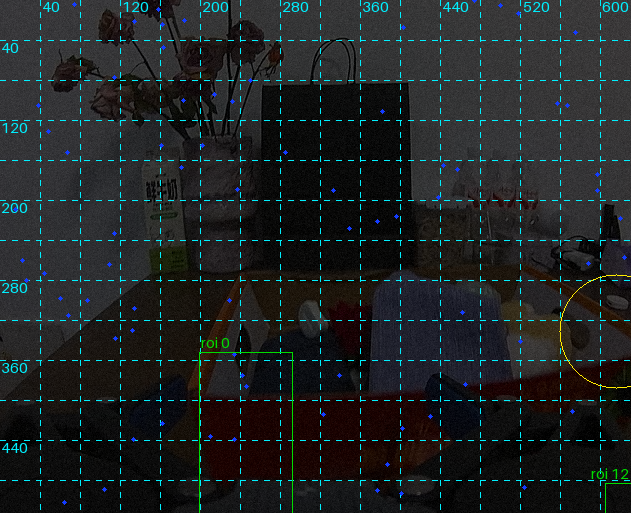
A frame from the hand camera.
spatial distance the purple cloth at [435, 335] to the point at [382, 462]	9 centimeters
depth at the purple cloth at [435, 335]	24 centimeters
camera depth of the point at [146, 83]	57 centimeters
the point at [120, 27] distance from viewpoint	46 centimeters
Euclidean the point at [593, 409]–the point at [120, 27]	68 centimeters
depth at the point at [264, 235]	63 centimeters
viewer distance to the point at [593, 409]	7 centimeters
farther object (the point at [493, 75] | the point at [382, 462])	The point at [493, 75]
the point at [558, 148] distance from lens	69 centimeters
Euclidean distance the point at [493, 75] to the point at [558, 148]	22 centimeters
